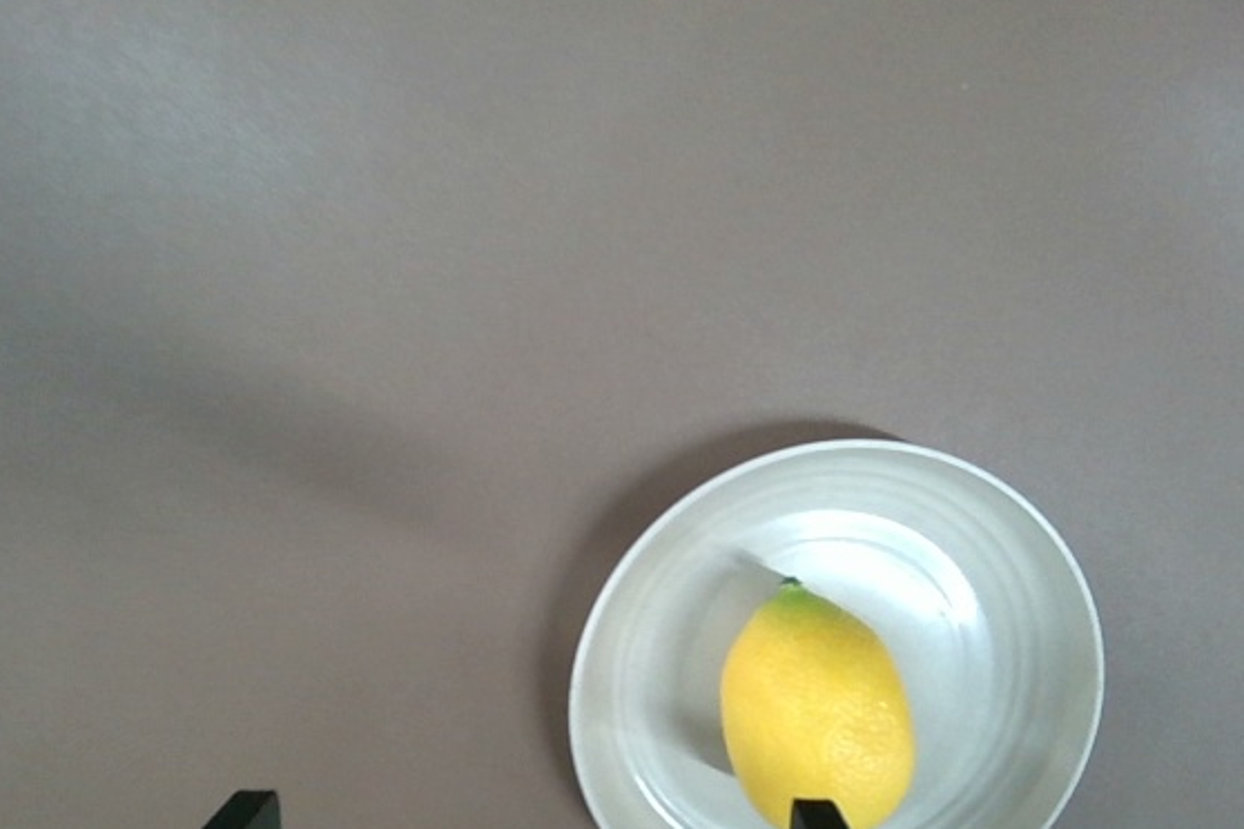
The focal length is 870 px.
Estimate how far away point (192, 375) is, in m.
0.30
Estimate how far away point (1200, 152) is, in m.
0.31
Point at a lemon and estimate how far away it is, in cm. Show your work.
Pixel: (817, 714)
Endpoints: (721, 708), (908, 708)
Size in the image = 908 − 721 = 187 px
Actual size ≈ 6.1 cm
Depth = focal length × actual size ÷ size in the image = 870 × 6.1 ÷ 187 = 28.4 cm
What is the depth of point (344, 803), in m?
0.34
